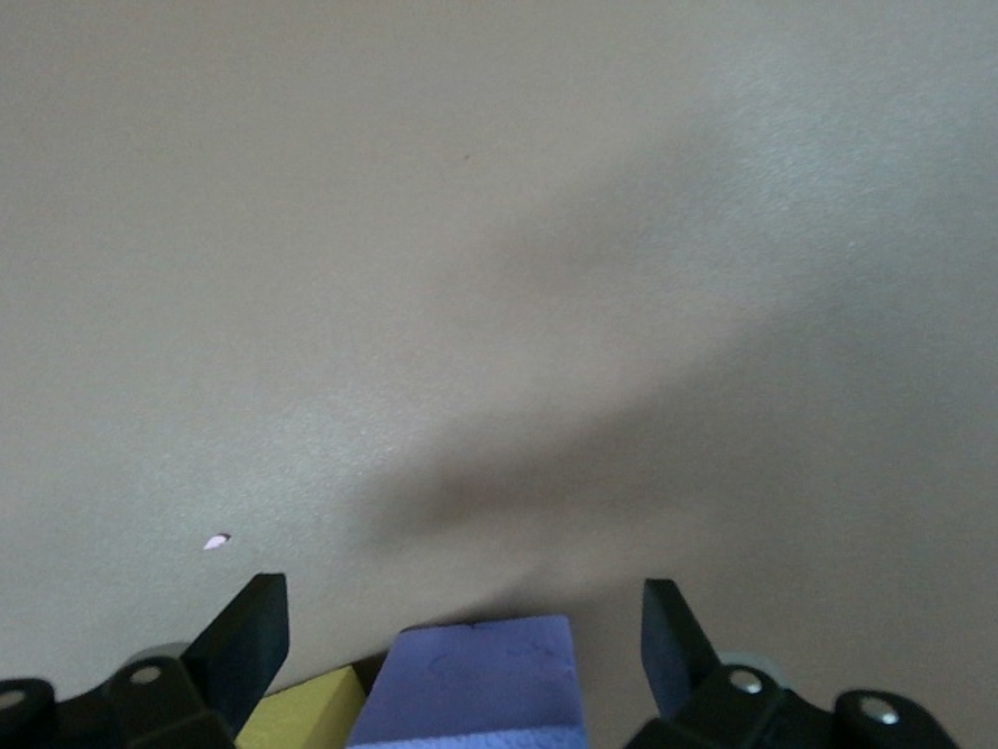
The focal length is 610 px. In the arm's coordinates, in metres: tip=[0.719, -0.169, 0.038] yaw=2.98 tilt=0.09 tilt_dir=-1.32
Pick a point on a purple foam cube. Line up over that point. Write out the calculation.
Purple foam cube: at (468, 685)
Spot straight below the gripper: (478, 562)
Gap right in the picture ≈ 0.000 m
Gap up in the picture ≈ -0.023 m
Picture right, in the arm's axes = (cos(yaw), sin(yaw)) = (cos(2.98), sin(2.98)) = (-0.987, 0.161)
Picture up, in the arm's axes = (-sin(yaw), cos(yaw)) = (-0.161, -0.987)
Move = gap right * picture right + gap up * picture up = 0.000 * (-0.987, 0.161) + (-0.023) * (-0.161, -0.987) = (0.004, 0.023) m
Goal = tip + move = (0.719, -0.169) + (0.004, 0.023) = (0.723, -0.146) m
Length of the move = sqrt(0.004^2 + 0.023^2) = 0.023 m
Already lined up (within 0.02 m)? 0.023 >= 0.02, so no
